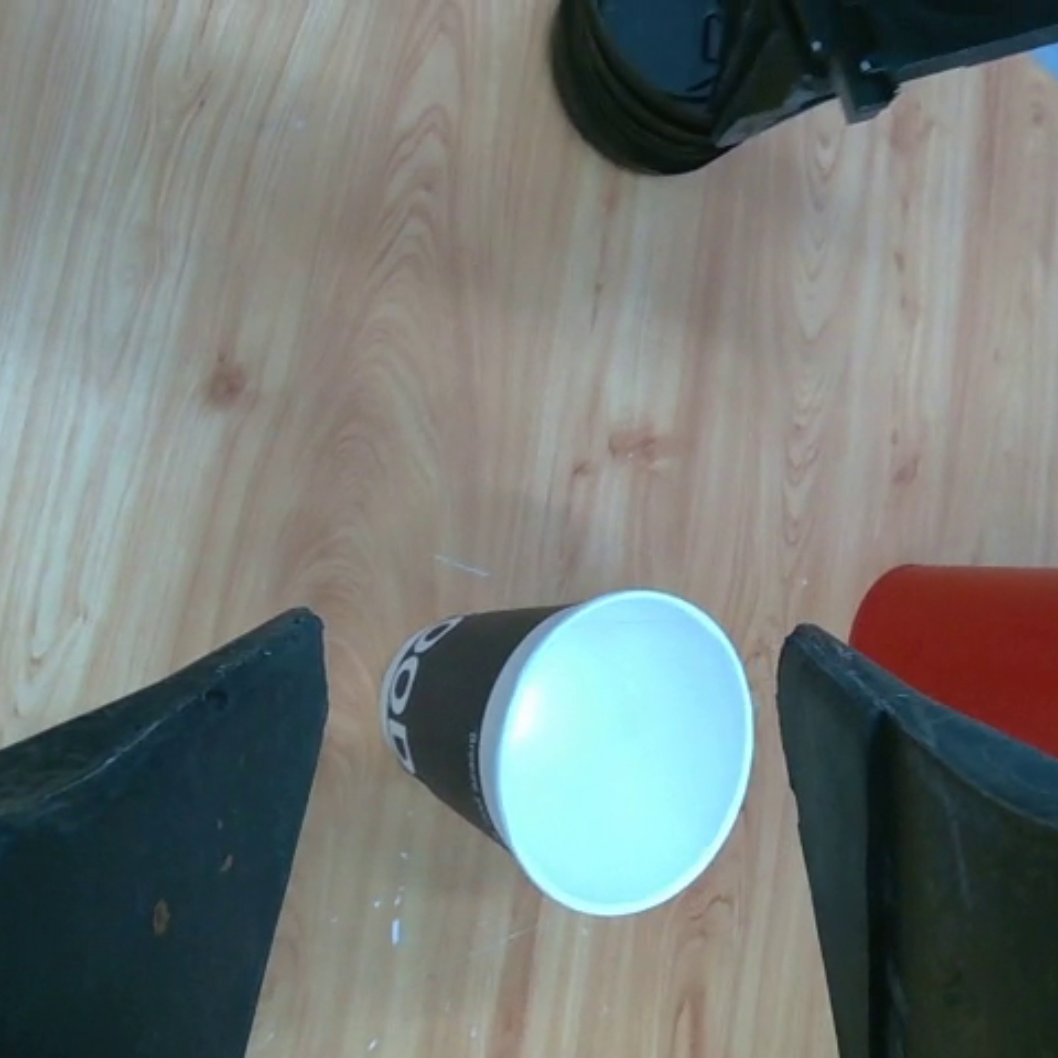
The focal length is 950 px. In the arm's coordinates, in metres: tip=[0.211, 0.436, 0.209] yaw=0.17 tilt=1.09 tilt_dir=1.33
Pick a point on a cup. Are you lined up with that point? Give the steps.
Cup: at (567, 710)
Going straight down, the gripper lands at: (212, 614)
Error right in the image ≈ 0.064 m
Error up in the image ≈ -0.024 m
Image right, in the arm's axes = (cos(yaw), sin(yaw)) = (cos(0.17), sin(0.17)) = (0.986, 0.169)
Image up, in the arm's axes = (-sin(yaw), cos(yaw)) = (-0.169, 0.986)
Move = error right · image right + error up · image up = 0.064 · (0.986, 0.169) + (-0.024) · (-0.169, 0.986) = (0.067, -0.013) m
Target = tip + move = (0.211, 0.436) + (0.067, -0.013) = (0.278, 0.423) m
Distance to move = √(0.067² + (-0.013)²) = 0.068 m
Lined up (within 0.02 m)? 0.068 ≥ 0.02, so no
